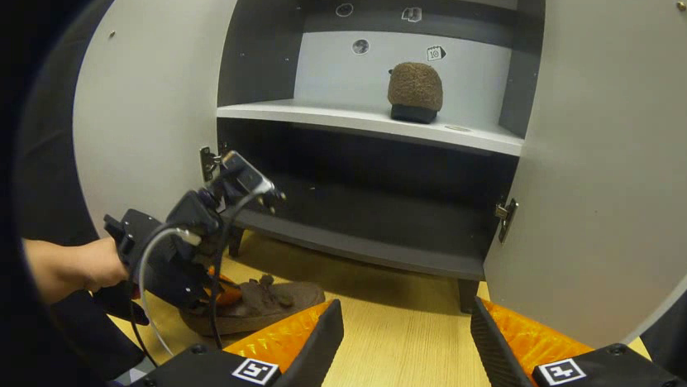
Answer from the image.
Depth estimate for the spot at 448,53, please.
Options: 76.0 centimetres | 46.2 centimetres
46.2 centimetres
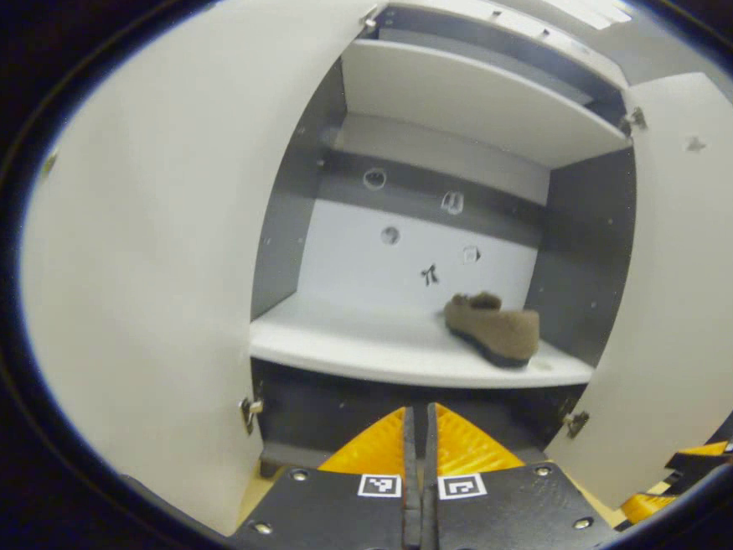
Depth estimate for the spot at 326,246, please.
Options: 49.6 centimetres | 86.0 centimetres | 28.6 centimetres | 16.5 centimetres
49.6 centimetres
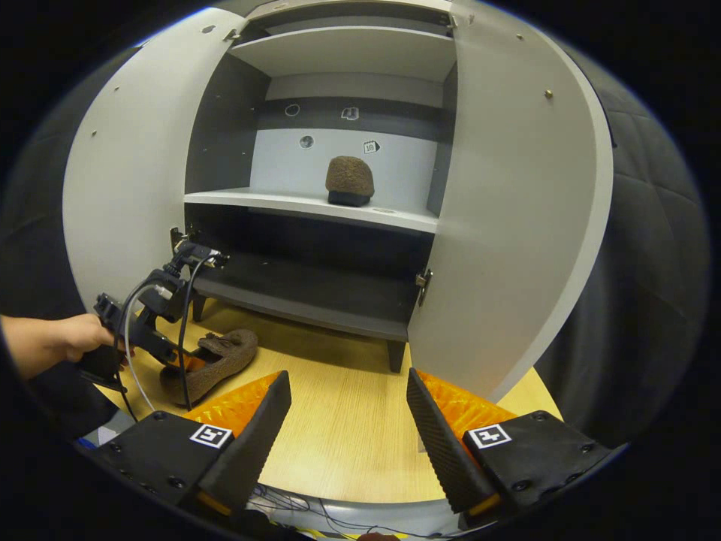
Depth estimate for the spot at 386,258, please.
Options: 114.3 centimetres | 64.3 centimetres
64.3 centimetres
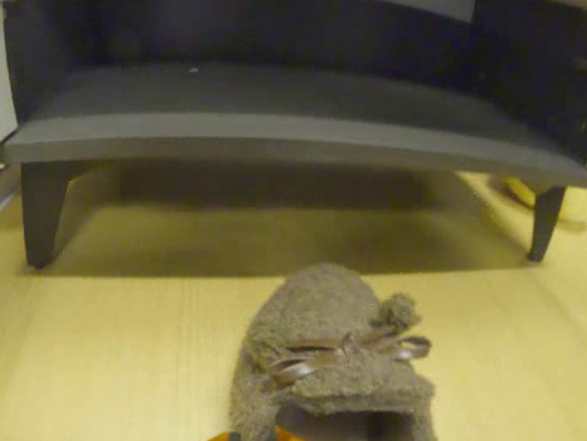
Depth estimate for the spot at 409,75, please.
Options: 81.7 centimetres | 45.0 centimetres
45.0 centimetres
